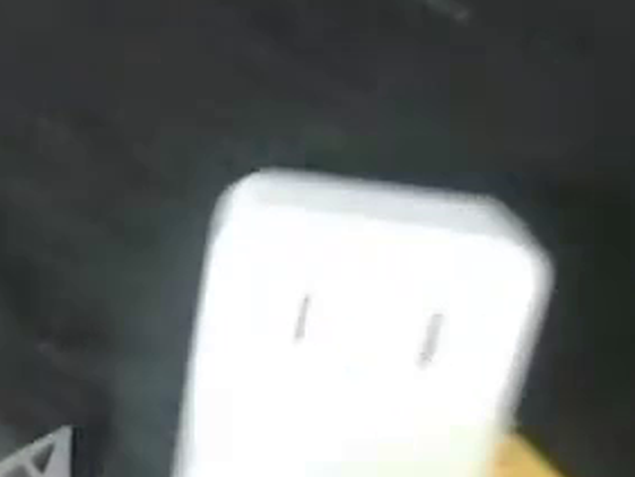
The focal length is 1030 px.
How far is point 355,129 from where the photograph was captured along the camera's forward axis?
0.12 metres

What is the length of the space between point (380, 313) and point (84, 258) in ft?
0.13

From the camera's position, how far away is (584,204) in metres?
0.12

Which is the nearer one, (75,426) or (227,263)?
(227,263)

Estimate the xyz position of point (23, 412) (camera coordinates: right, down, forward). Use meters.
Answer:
(-0.035, 0.021, 0.120)

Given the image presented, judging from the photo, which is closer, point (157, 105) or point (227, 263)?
point (227, 263)

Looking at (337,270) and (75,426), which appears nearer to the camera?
(337,270)

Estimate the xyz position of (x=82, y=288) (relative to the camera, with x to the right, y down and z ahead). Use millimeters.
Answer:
(-27, 6, 116)

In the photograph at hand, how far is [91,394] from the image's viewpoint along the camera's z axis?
0.394ft

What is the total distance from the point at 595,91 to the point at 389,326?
0.130ft

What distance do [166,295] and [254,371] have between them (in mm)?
26

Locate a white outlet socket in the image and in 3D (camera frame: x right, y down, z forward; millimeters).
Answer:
[351,362], at (3, 11, 96)

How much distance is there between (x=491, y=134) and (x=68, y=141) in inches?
1.81

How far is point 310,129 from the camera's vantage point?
4.52 inches

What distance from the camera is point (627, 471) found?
0.13 meters

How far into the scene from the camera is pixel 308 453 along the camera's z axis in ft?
0.32

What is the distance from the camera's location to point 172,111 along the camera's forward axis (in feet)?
0.37

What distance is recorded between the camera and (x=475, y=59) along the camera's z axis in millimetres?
115
